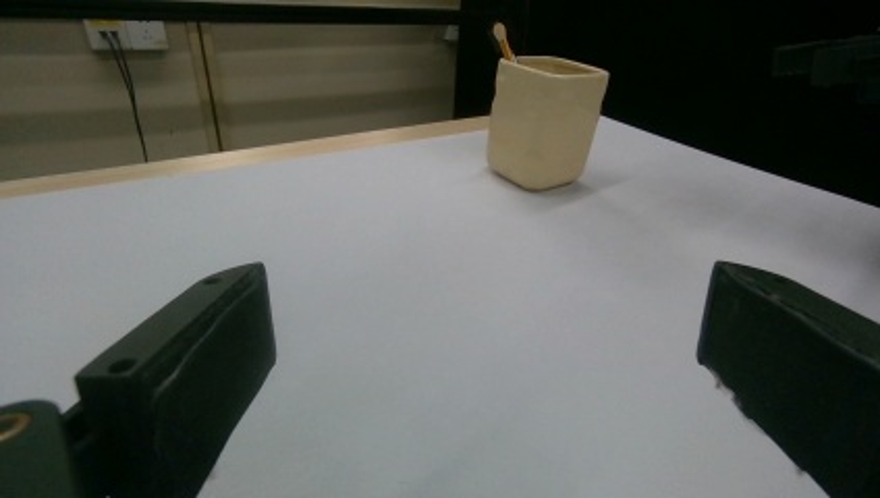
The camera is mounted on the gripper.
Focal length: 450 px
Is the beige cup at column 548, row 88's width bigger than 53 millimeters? Yes
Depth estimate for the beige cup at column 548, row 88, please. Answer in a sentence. Seen from the camera, the beige cup at column 548, row 88 lies at a depth of 382 millimeters.
